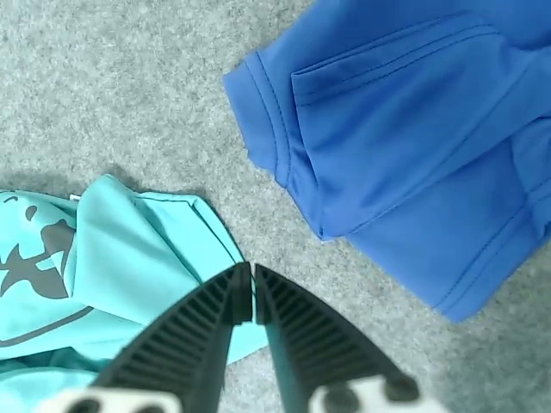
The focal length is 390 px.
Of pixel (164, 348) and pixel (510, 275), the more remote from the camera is pixel (510, 275).
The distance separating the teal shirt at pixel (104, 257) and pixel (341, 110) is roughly 165mm.
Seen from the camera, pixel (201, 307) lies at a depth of 106mm.
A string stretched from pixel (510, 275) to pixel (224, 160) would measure 184mm.
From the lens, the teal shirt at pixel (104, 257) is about 235mm away.
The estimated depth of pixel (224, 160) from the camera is 251mm.
